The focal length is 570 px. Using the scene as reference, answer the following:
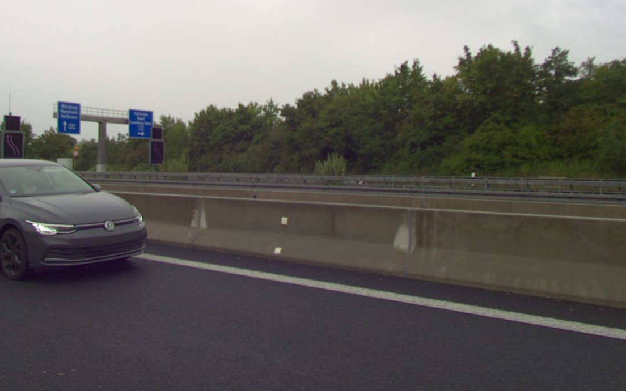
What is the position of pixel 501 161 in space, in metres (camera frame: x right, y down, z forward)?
(15.41, -2.86, 50.62)

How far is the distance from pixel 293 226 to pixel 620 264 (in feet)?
12.3

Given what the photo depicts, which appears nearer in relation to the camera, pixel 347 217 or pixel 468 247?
pixel 468 247

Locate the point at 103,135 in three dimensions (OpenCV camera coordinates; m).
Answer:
(-24.81, -6.84, 64.08)

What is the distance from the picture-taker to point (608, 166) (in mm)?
46226

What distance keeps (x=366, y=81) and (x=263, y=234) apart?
200ft

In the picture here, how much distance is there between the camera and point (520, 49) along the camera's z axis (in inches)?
2131

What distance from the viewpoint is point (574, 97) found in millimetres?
50086

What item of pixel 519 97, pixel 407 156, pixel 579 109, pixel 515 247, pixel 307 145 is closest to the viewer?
pixel 515 247

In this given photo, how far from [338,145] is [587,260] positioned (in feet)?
179

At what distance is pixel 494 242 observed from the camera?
6687 millimetres

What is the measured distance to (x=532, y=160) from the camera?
50002 mm

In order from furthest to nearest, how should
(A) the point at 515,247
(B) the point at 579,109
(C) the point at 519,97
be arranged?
(C) the point at 519,97 → (B) the point at 579,109 → (A) the point at 515,247

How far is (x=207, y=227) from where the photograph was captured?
8933 mm

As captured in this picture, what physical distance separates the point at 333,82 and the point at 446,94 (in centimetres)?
1847

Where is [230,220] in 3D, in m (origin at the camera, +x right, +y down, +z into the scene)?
(-1.28, 0.38, 8.68)

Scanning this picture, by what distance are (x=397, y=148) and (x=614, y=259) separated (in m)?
52.8

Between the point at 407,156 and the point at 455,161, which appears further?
the point at 407,156

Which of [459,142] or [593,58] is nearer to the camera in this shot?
[459,142]

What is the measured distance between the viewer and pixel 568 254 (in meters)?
6.36

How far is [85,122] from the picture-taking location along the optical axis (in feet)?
202

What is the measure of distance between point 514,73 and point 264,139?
35.4 meters

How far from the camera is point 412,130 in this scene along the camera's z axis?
56.2 meters
